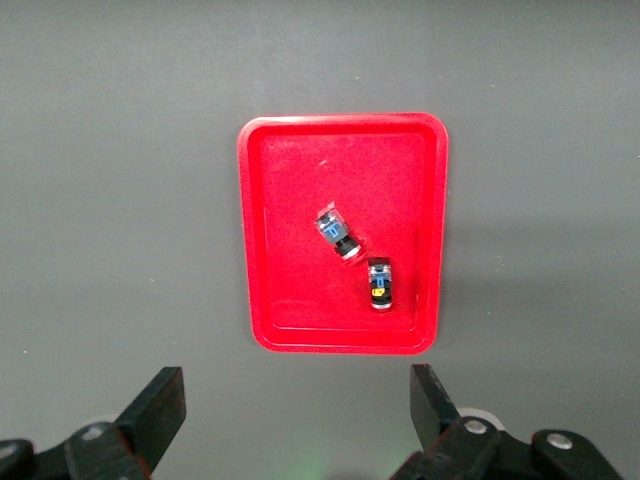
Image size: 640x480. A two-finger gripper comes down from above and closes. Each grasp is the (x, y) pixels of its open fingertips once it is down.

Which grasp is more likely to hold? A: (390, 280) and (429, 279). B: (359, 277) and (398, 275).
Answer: B

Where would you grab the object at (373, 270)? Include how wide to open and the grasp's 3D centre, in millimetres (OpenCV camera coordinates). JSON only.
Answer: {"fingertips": [[362, 285], [397, 283]], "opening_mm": 49, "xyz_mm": [80, 56, 549]}

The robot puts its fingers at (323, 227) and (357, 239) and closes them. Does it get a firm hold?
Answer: No

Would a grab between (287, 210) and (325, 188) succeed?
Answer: No

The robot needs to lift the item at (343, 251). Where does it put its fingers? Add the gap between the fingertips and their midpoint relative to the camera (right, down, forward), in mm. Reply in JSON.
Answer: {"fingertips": [[325, 243], [354, 222]], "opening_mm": 50, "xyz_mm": [24, -15, 535]}

